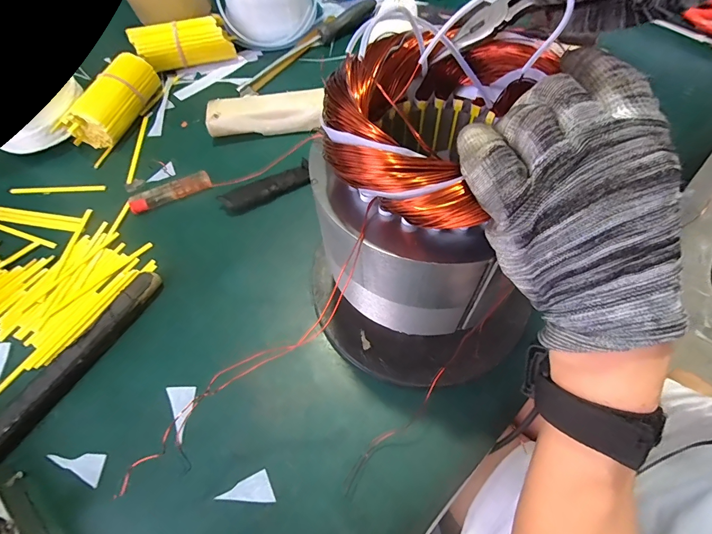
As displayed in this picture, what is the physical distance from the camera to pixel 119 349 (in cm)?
32.8

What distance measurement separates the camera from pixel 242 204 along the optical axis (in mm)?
393

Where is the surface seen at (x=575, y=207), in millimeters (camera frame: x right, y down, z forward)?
(91, -24, 152)

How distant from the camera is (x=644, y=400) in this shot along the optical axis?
0.571 feet

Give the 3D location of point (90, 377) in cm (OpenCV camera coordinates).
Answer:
(-22.9, 9.5, 31.6)

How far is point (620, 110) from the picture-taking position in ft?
0.51

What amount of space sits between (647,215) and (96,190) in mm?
499

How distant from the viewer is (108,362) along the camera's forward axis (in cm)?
32.2

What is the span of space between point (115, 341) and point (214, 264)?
10.9 cm

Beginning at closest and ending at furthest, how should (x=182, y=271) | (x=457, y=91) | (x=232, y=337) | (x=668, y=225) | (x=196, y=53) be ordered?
(x=668, y=225)
(x=457, y=91)
(x=232, y=337)
(x=182, y=271)
(x=196, y=53)

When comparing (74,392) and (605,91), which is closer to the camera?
(605,91)

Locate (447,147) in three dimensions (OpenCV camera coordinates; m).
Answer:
(0.067, -0.088, 0.273)

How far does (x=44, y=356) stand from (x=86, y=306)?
0.173 feet

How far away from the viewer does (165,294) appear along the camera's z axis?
356mm

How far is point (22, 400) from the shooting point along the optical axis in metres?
0.30

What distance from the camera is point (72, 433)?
0.30 meters

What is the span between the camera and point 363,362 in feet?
1.00

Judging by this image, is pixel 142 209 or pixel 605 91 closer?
pixel 605 91

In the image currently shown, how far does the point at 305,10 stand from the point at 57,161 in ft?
1.25

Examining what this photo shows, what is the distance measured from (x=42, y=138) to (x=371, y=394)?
0.48 m

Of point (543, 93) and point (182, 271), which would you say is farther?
point (182, 271)

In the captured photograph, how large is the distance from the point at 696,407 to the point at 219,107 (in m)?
0.63

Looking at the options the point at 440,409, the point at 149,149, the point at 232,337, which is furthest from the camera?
the point at 149,149
